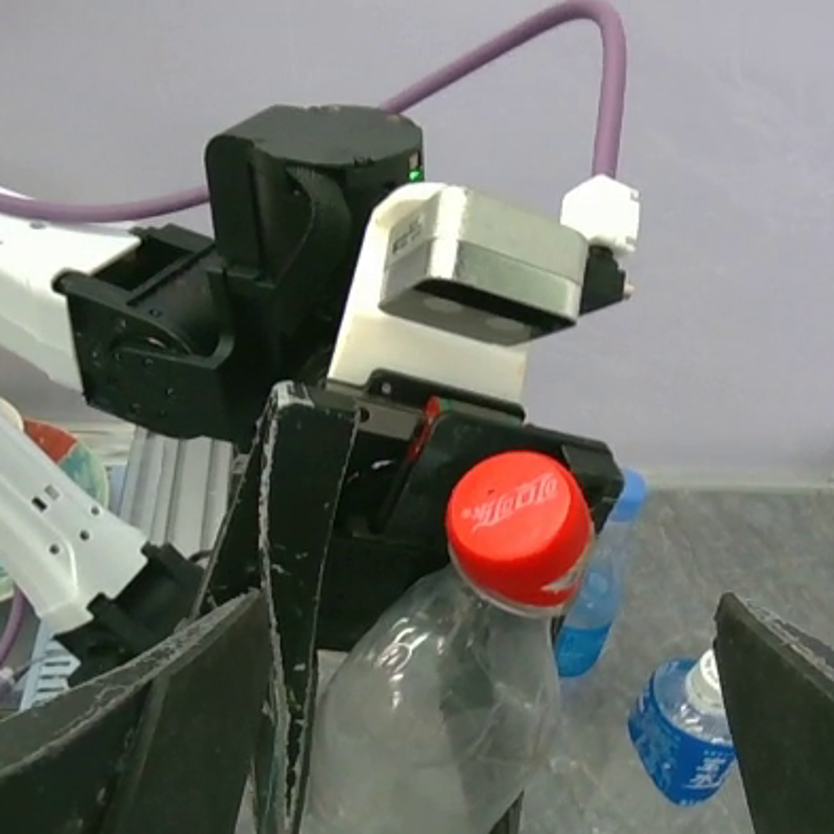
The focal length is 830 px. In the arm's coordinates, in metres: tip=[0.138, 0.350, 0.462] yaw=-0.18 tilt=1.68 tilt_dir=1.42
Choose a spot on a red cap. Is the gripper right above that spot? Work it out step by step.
Red cap: pixel (518, 525)
Going straight down, the gripper lands at: (435, 806)
Error right in the image: about 0.005 m
Error up in the image: about 0.026 m
Image right, in the arm's axes = (cos(yaw), sin(yaw)) = (cos(-0.18), sin(-0.18)) = (0.984, -0.179)
Image up, in the arm's axes = (-sin(yaw), cos(yaw)) = (0.179, 0.984)
Move = error right * image right + error up * image up = 0.005 * (0.984, -0.179) + 0.026 * (0.179, 0.984) = (0.010, 0.025) m
Target = tip + move = (0.138, 0.350) + (0.010, 0.025) = (0.148, 0.375) m
Distance to move = sqrt(0.010^2 + 0.025^2) = 0.027 m
Lined up (within 0.02 m)? 0.027 >= 0.02, so no
